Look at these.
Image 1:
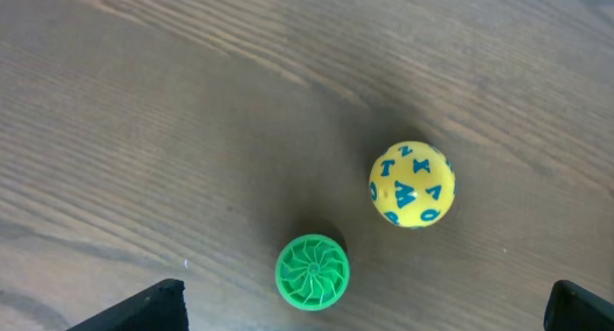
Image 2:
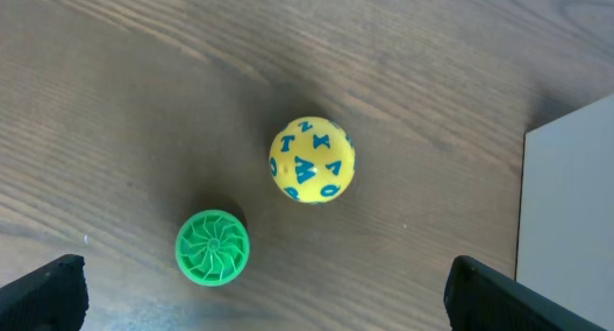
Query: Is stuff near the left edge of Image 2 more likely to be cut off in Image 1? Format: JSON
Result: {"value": "no"}
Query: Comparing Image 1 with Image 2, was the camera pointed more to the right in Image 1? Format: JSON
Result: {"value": "no"}
